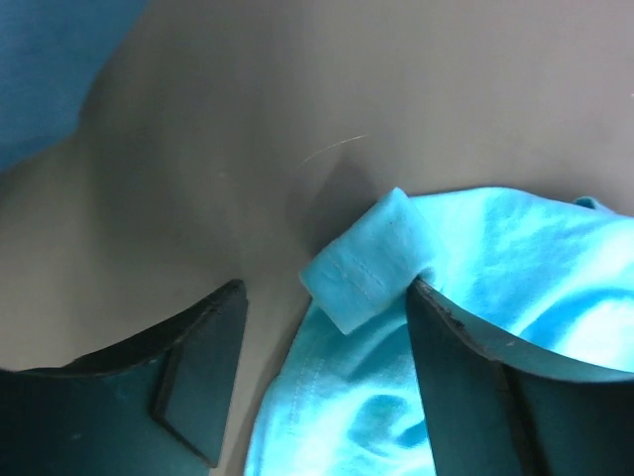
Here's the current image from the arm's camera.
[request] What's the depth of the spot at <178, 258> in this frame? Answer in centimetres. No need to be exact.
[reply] 14 cm.
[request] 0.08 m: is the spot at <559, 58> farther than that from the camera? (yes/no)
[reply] Yes.
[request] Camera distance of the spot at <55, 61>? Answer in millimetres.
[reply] 119 mm.
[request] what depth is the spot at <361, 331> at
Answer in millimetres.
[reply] 153 mm.
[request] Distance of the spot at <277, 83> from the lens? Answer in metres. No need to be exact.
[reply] 0.14 m.
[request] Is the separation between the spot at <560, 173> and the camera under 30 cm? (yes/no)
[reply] Yes.
